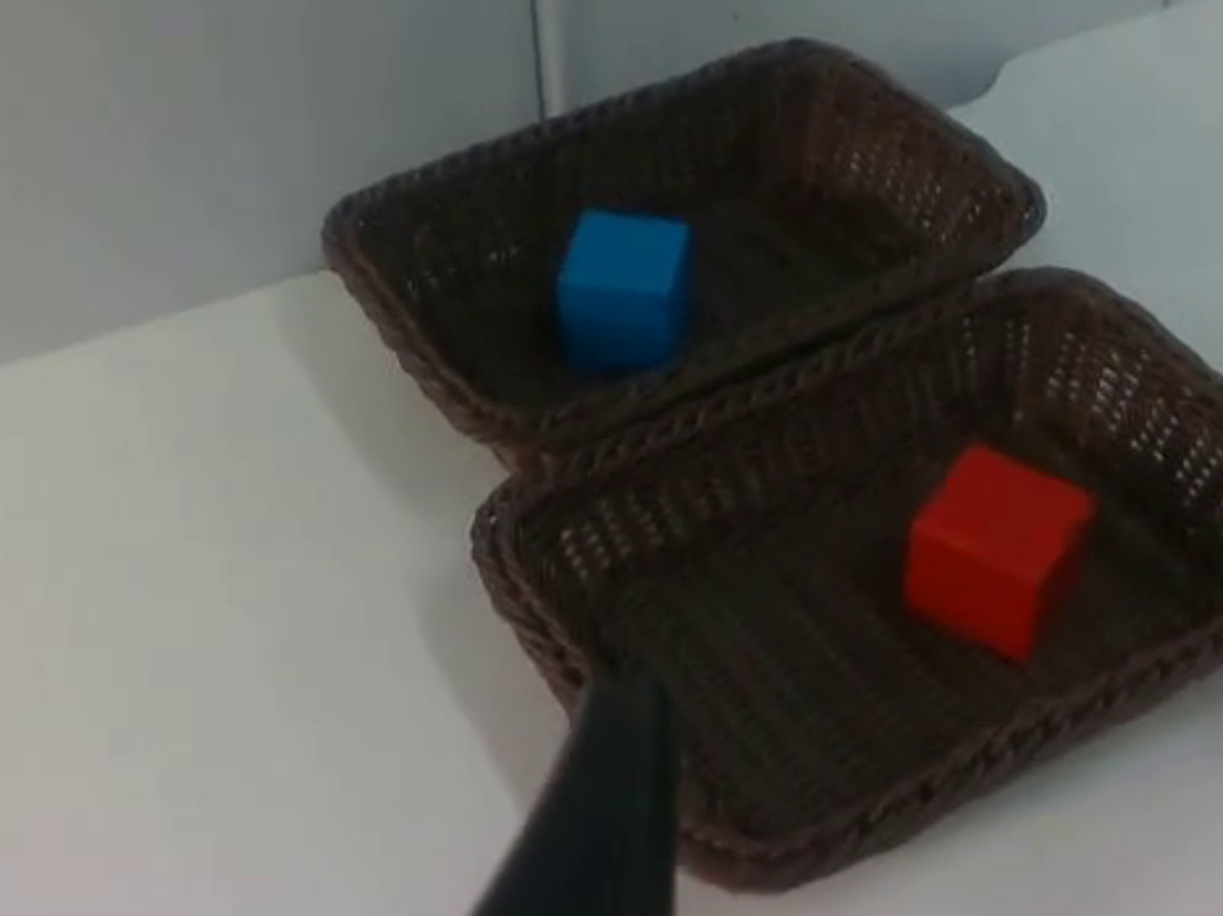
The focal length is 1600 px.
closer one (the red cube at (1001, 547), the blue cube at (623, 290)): the red cube
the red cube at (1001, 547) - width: 5.3cm
